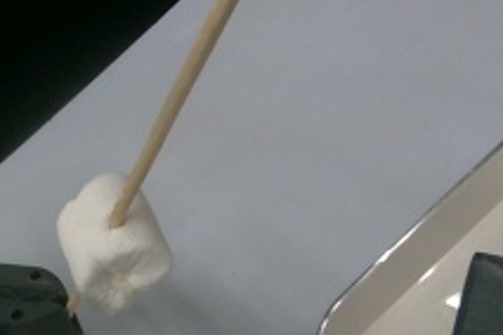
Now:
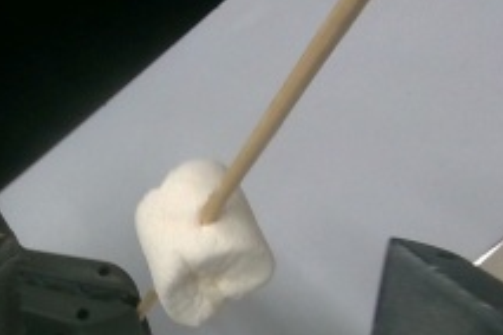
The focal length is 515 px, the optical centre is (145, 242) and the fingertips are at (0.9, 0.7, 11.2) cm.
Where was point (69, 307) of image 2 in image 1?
[5, 309]
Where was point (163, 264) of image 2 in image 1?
[80, 264]
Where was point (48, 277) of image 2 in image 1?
out of view
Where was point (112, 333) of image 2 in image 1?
[45, 331]
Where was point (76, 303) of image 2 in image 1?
[11, 305]
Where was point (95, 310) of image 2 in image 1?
[28, 310]
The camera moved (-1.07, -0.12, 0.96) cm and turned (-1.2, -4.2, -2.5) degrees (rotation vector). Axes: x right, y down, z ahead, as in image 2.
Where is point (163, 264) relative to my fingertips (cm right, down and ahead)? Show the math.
Same point in image 1: (80, 264)
Lens distortion: small
Without the rotation = (80, 264) rotated by (1.2, 4.2, 2.5) degrees = (117, 251)
Disparity in x = 117 - 163 = -46 px
Pixels from centre = 117 - 145 = -28 px
Depth = (focal length * move right - pixels from centre * move ahead) / disparity = (515 * (-1.07) - (-28) * 0.96) / (-46) = (-551.05 - (-26.88)) / (-46) = -524.17 / (-46) = 11.4 cm
Right of the camera = (x - centre x) * depth / focal length = (163 - 145) * 11.4 / 515 = 0.4 cm
Down from the camera = (y - centre y) * depth / focal length = (264 - 242) * 11.4 / 515 = 0.5 cm
From the fingertips = (right, down, depth) - fingertips = (0.4, 0.5, 11.4) - (0.9, 0.7, 11.2) = (-0.5, -0.2, 0.2) cm
Would closing now pinch that exact spot? yes
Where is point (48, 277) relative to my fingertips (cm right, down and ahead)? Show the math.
Same point in image 1: out of view, so can't triangulate
Estimated depth: about 15.7 cm
Right of the camera = (x - centre x) * depth / focal length = (48 - 145) * 15.7 / 515 = -3.0 cm
Down from the camera = (y - centre y) * depth / focal length = (277 - 242) * 15.7 / 515 = 1.1 cm
From the fingertips = (right, down, depth) - fingertips = (-3.0, 1.1, 15.7) - (0.9, 0.7, 11.2) = (-3.9, 0.4, 4.5) cm
Would closing now pinch that exact spot? no
